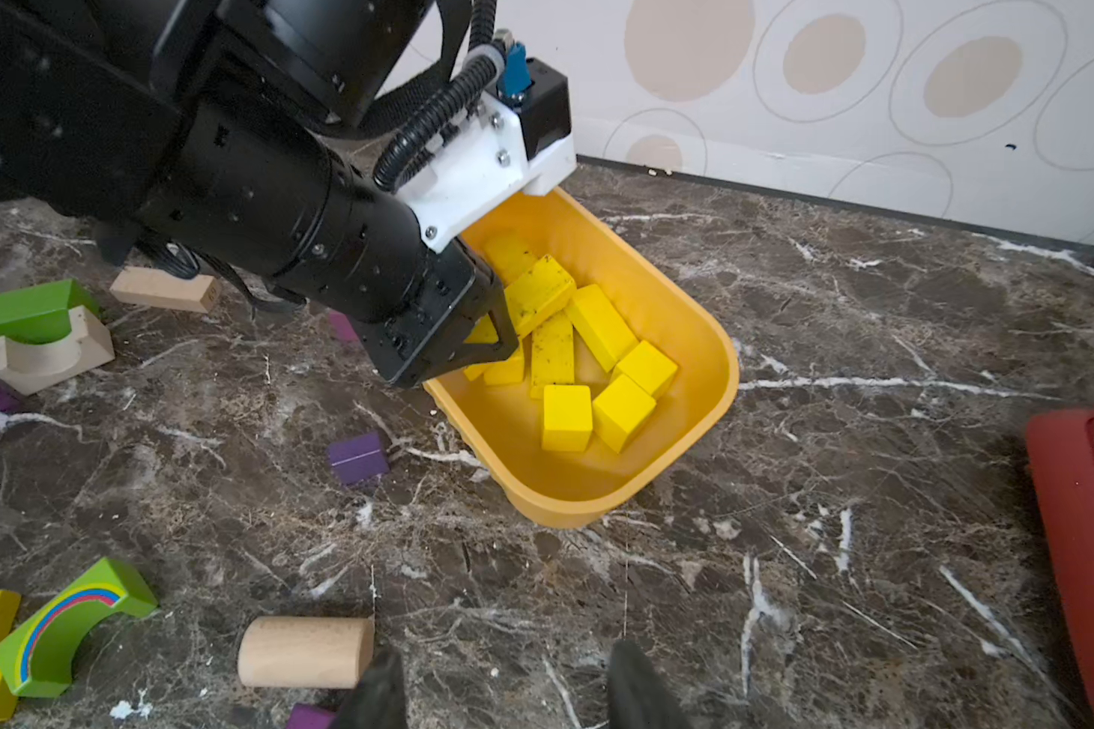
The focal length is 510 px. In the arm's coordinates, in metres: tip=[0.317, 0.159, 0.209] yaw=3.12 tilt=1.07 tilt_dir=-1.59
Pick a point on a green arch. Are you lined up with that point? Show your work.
Green arch: pixel (61, 631)
Going straight down, the gripper lands at: (508, 726)
Gap right in the picture ≈ -0.233 m
Gap up in the picture ≈ 0.034 m
Picture right, in the arm's axes = (cos(yaw), sin(yaw)) = (cos(3.12), sin(3.12)) = (-1.000, 0.022)
Picture up, in the arm's axes = (-sin(yaw), cos(yaw)) = (-0.022, -1.000)
Move = gap right · picture right + gap up · picture up = -0.233 · (-1.000, 0.022) + 0.034 · (-0.022, -1.000) = (0.232, -0.039) m
New position = tip + move = (0.317, 0.159) + (0.232, -0.039) = (0.549, 0.120) m
Distance to move = √(0.232² + (-0.039)²) = 0.235 m
Lined up (within 0.02 m)? 0.235 ≥ 0.02, so no
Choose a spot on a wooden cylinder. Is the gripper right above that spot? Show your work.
Wooden cylinder: pixel (305, 650)
Going straight down, the gripper lands at: (508, 726)
Gap right in the picture ≈ -0.101 m
Gap up in the picture ≈ 0.027 m
Picture right, in the arm's axes = (cos(yaw), sin(yaw)) = (cos(3.12), sin(3.12)) = (-1.000, 0.022)
Picture up, in the arm's axes = (-sin(yaw), cos(yaw)) = (-0.022, -1.000)
Move = gap right · picture right + gap up · picture up = -0.101 · (-1.000, 0.022) + 0.027 · (-0.022, -1.000) = (0.100, -0.029) m
New position = tip + move = (0.317, 0.159) + (0.100, -0.029) = (0.417, 0.130) m
Distance to move = √(0.100² + (-0.029)²) = 0.104 m
Lined up (within 0.02 m)? 0.104 ≥ 0.02, so no
